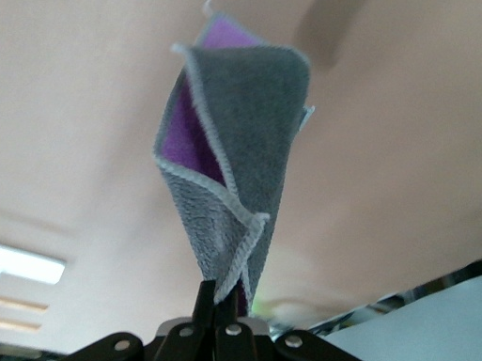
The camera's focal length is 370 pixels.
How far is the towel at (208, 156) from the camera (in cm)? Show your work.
Real span: about 6.3 cm
Edge pixels: (156, 140), (283, 179)
Apparent span = sqrt((283 - 156)^2 + (179 - 140)^2) = 133 px
Distance = focal length * real span / apparent span = 370 * 6.3 / 133 = 17.5 cm
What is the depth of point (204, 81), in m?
0.18
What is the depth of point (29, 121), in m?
0.49
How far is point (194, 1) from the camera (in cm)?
36.7
